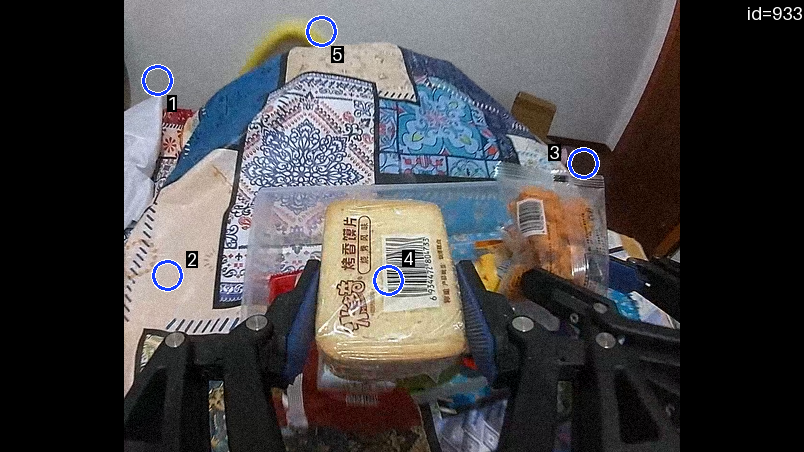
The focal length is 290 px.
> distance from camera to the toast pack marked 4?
4.1 inches.
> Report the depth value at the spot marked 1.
34.8 inches.
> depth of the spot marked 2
8.4 inches.
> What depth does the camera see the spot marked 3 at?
64.5 inches.
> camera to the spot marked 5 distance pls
37.7 inches.
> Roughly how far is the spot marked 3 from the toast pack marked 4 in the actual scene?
78.4 inches.
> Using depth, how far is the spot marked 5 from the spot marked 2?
44.1 inches.
